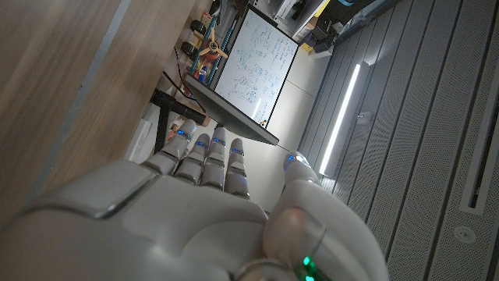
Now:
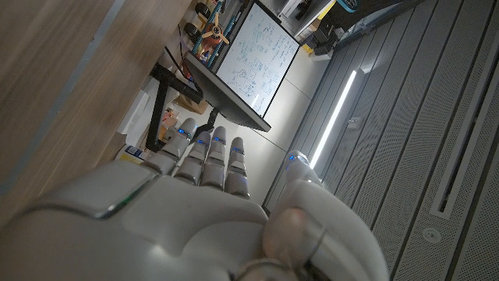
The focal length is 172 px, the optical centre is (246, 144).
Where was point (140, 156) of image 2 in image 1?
hidden
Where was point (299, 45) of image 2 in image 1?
[298, 45]
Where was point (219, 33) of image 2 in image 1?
[216, 49]
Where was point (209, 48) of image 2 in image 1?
[208, 64]
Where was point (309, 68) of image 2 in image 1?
[310, 66]
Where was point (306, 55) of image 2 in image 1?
[305, 54]
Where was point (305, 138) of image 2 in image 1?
[313, 137]
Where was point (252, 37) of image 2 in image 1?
[249, 44]
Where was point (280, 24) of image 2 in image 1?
[276, 27]
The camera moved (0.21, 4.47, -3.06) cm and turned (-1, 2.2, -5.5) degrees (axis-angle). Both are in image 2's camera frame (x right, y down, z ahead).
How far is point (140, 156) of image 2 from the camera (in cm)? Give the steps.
In image 1: hidden, so can't triangulate
Depth ~ 76.9 cm
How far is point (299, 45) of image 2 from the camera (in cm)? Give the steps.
In image 1: (298, 45)
Lens distortion: small, but non-square pixels can throw off triangulation
Depth ~ 229.3 cm
